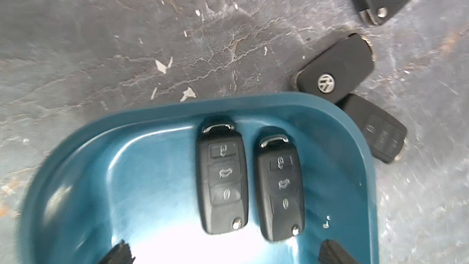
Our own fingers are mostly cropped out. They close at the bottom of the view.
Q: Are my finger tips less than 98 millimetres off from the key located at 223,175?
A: yes
